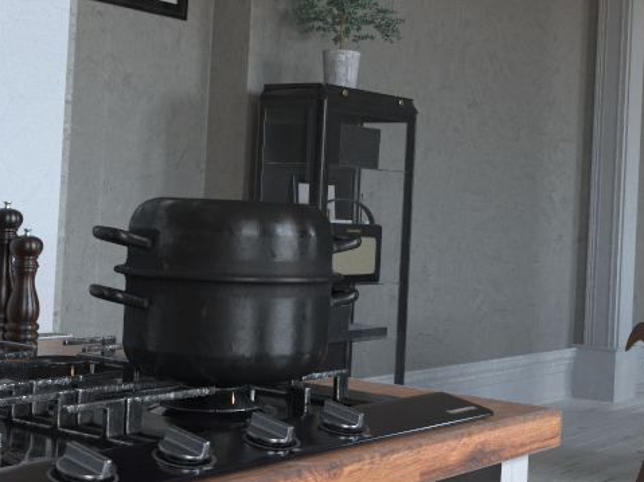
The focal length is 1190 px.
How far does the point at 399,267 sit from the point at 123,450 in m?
3.73

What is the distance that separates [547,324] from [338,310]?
8.94 ft

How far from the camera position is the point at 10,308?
52.0 inches

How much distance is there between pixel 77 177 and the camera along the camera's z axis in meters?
4.11

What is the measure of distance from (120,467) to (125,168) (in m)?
3.58

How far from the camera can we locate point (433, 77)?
567cm

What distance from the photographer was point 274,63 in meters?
4.52

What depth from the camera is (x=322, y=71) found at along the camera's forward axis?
4733 mm

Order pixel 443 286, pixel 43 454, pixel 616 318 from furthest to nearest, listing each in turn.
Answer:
pixel 616 318 > pixel 443 286 > pixel 43 454

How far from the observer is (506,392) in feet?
20.7

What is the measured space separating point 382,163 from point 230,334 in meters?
3.47

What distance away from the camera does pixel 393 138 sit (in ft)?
14.5

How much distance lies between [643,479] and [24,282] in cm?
284

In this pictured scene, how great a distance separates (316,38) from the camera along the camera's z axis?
15.4ft

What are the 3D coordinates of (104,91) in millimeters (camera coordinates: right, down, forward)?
(-738, -513, 4174)

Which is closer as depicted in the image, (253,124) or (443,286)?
(253,124)

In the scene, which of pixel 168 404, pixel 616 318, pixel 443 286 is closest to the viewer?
pixel 168 404

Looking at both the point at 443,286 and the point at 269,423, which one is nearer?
the point at 269,423

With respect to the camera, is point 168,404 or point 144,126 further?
point 144,126

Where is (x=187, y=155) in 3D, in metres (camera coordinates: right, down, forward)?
(-0.49, -0.32, 4.48)

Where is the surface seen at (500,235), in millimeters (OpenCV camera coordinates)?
(940, -27, 6214)

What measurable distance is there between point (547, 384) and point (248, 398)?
583 cm

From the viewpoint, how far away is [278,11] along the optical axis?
4.52 metres
